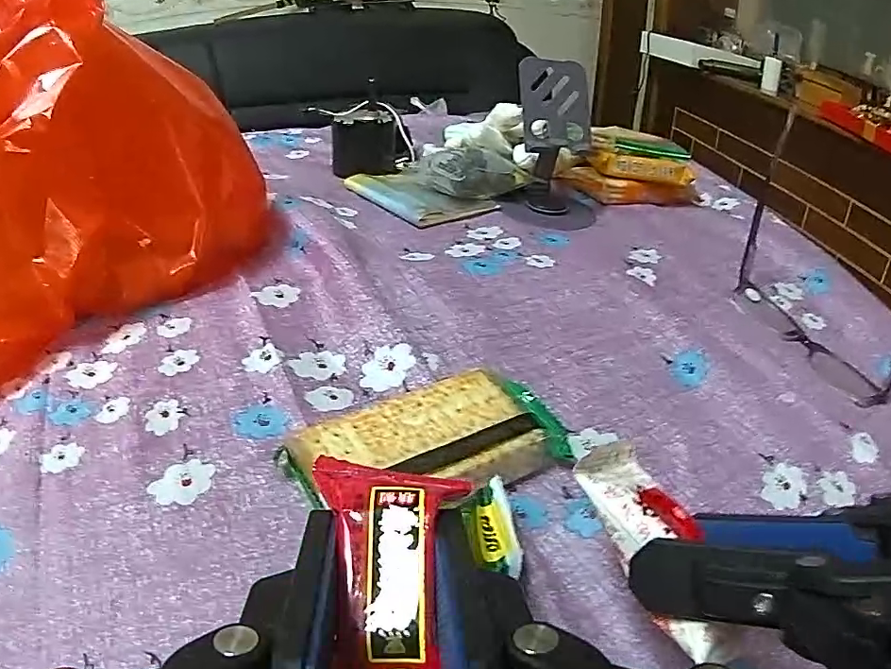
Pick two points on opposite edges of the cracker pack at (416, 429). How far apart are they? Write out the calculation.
Physical span ≈ 10.6 cm
Opposite edges: (287, 435), (559, 423)
Apparent span = √((559 − 287)² + (435 − 423)²) = 272 px
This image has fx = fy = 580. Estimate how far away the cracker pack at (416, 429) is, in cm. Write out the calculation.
Depth = focal length × physical span / apparent span = 580 × 10.6 / 272 = 22.6 cm
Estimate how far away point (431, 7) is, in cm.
145.1
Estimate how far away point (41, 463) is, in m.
0.22
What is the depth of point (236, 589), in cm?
18.1
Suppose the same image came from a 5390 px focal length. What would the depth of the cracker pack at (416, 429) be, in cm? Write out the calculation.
Depth = focal length × physical span / apparent span = 5390 × 10.6 / 272 = 210.1 cm
